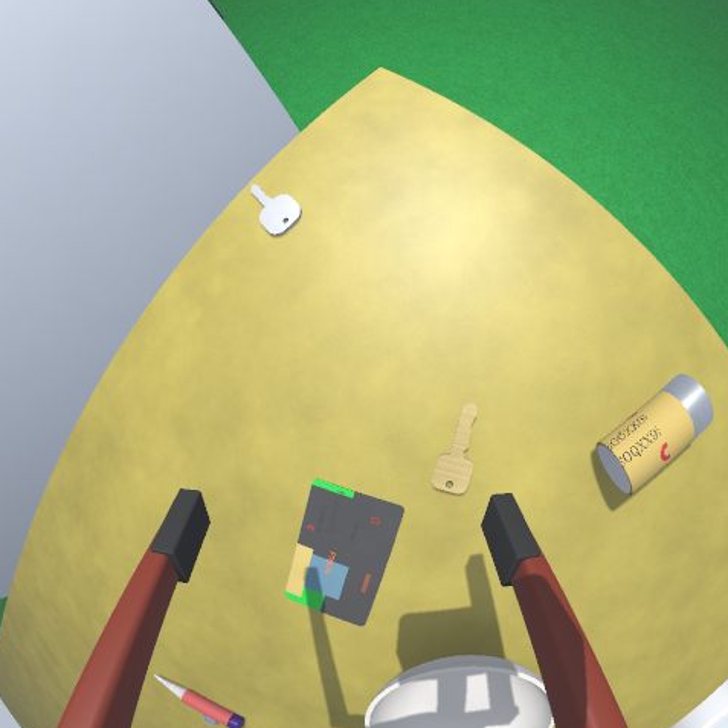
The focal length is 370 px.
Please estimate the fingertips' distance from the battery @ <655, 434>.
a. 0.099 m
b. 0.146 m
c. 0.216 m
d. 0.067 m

b. 0.146 m

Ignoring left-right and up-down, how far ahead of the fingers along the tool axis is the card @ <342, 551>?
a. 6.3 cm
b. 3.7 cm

a. 6.3 cm

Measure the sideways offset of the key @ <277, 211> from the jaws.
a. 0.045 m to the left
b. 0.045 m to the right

a. 0.045 m to the left

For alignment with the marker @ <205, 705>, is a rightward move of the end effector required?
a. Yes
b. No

b. No

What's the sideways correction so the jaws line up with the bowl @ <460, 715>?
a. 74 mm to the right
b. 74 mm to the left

a. 74 mm to the right

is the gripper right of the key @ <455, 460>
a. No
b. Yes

a. No

